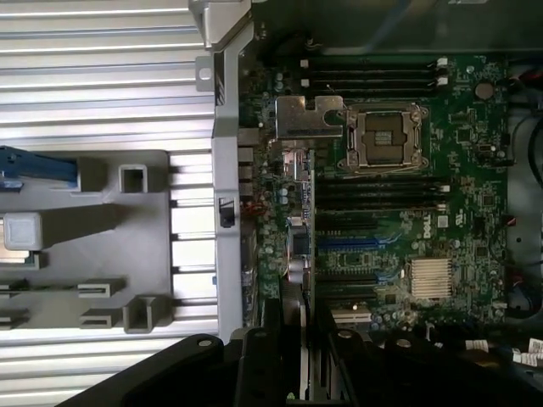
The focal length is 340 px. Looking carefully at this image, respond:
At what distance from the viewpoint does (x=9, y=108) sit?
0.381 meters

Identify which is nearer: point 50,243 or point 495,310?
point 50,243

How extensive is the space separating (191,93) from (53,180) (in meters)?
0.170

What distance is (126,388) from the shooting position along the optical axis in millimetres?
82

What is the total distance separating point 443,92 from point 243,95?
22.0 centimetres

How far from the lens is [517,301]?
1.246 feet

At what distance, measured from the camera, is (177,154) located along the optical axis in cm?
38.7

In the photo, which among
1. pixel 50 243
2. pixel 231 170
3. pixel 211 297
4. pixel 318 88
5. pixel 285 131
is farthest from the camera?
pixel 211 297

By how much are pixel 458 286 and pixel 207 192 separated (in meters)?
0.308

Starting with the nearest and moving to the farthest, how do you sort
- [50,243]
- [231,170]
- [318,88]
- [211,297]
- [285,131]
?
[285,131] < [231,170] < [50,243] < [318,88] < [211,297]

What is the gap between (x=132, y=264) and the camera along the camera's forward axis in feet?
1.274

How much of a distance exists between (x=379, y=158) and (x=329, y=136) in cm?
24.0

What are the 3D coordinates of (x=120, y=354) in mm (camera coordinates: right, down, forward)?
(-183, 178, 400)

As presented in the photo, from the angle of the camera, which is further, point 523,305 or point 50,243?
point 523,305

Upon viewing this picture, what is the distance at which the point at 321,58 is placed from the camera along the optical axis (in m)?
0.362

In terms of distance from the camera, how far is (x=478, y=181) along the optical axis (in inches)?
14.80

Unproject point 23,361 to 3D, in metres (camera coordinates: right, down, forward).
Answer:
(-0.298, 0.185, 0.398)

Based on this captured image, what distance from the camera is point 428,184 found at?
0.371m

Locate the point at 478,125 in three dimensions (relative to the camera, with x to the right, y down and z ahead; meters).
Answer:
(0.231, -0.092, 0.372)

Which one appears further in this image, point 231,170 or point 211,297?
point 211,297

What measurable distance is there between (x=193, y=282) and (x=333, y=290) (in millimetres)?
162

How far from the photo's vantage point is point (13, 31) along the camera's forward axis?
1.236ft

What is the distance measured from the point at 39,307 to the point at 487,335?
0.513 meters
